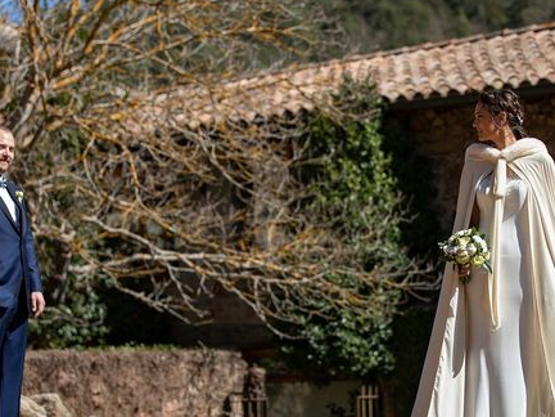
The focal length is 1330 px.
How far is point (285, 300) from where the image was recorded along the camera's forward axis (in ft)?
61.2

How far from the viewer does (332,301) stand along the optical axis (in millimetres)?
18297

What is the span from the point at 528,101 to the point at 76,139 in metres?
6.57

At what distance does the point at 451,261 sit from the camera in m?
7.17

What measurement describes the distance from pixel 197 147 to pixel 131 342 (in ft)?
16.2

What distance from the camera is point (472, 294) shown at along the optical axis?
7229mm

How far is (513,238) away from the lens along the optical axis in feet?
23.8

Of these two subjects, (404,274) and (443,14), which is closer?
(404,274)

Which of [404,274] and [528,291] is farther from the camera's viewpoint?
[404,274]

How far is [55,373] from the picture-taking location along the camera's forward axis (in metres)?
16.9

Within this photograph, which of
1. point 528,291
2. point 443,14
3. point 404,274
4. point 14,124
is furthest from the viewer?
point 443,14

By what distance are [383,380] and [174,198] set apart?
4168mm

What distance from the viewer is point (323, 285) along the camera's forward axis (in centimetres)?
1744

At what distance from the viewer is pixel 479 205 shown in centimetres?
739

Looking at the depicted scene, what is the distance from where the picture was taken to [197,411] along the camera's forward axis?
61.8ft

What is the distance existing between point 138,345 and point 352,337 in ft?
11.8

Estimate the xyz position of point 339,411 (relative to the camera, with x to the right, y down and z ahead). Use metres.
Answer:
(0.94, 3.05, 20.09)

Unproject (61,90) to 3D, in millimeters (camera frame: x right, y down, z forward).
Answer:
(-2645, -1436, 16358)

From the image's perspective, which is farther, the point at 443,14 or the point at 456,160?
the point at 443,14

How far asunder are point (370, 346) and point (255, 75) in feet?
14.4

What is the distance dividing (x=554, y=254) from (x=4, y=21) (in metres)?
10.9

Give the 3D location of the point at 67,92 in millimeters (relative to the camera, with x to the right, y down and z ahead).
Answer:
(-2711, -1501, 17282)

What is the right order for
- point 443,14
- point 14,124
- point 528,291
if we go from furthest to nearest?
point 443,14, point 14,124, point 528,291
